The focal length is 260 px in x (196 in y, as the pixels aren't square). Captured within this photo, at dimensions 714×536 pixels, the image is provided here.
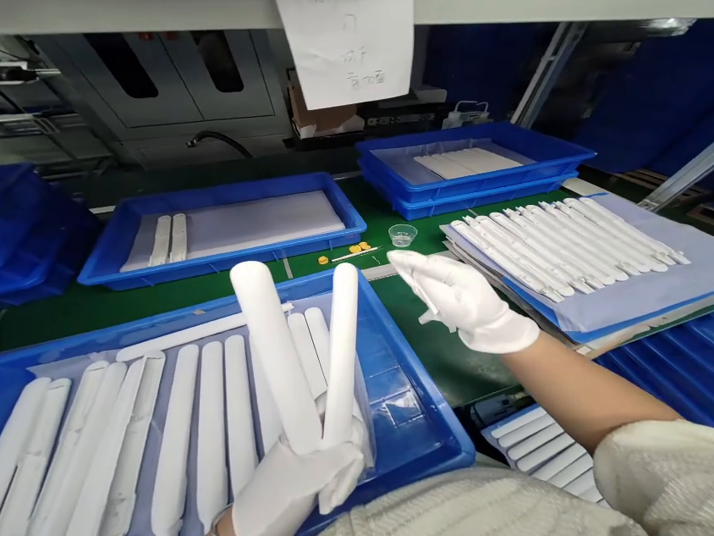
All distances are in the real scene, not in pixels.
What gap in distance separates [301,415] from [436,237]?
51.7 centimetres

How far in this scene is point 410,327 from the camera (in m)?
0.525

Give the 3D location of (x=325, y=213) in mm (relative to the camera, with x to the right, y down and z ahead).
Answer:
(-85, -201, 721)

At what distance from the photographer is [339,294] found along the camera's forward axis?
258 mm

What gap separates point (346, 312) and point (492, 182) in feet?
2.074

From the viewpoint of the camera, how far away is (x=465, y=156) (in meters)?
0.826

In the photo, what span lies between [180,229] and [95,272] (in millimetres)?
206

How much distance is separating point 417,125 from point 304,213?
39.10 inches

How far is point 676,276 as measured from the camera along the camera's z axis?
17.89 inches

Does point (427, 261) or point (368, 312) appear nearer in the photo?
point (427, 261)

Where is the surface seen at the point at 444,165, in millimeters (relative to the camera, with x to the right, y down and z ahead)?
(276, -428, 797)

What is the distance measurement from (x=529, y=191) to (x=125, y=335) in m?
1.044

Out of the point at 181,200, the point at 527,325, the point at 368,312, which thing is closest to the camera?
the point at 527,325

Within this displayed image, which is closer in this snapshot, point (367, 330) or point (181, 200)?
point (367, 330)

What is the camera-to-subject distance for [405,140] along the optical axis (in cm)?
84.3

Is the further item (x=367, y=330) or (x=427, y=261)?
(x=367, y=330)

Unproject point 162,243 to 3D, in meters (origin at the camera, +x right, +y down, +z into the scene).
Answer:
(-0.463, -0.078, 0.644)

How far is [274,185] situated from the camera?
827mm

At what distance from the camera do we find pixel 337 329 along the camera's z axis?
9.98 inches

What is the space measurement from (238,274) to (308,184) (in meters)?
0.724

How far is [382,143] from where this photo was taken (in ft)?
2.728

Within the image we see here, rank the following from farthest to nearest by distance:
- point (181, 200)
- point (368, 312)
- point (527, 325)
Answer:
point (181, 200)
point (368, 312)
point (527, 325)

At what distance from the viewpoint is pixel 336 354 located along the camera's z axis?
251 millimetres
